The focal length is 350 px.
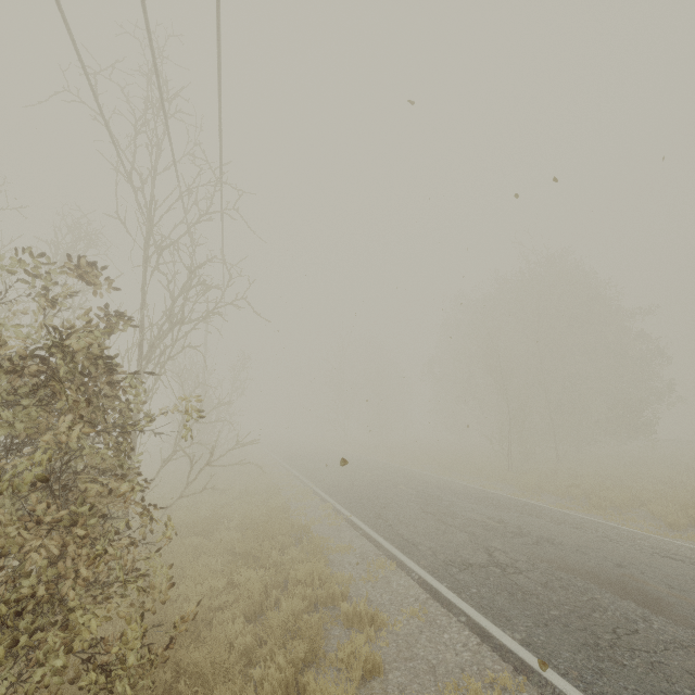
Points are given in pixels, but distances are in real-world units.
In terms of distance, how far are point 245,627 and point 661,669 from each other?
233 inches

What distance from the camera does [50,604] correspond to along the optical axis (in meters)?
3.52

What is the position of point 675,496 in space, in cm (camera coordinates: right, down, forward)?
(1199, 545, 1269)

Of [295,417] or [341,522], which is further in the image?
[295,417]

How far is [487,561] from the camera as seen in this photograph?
26.1 ft

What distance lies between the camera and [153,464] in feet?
87.2

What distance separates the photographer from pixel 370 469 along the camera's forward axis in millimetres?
21750

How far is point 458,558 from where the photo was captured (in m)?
8.22

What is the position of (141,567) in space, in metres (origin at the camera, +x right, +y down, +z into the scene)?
(-4.54, 4.85, 7.67)

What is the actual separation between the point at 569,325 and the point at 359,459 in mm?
19108

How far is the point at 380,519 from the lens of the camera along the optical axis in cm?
1148

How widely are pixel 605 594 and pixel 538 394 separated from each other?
80.2 ft

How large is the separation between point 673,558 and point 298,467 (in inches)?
767

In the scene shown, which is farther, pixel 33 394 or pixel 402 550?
pixel 402 550

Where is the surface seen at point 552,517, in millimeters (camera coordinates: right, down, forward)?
(6682, 5548, 11344)

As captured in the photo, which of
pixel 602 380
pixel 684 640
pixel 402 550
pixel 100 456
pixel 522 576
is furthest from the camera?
pixel 602 380

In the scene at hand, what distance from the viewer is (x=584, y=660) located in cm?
481

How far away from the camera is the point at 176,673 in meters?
4.95

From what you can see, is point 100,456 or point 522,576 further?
point 522,576

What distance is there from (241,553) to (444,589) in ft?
16.4

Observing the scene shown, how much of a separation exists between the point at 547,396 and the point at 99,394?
1113 inches

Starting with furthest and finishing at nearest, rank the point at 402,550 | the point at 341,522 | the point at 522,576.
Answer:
the point at 341,522 → the point at 402,550 → the point at 522,576
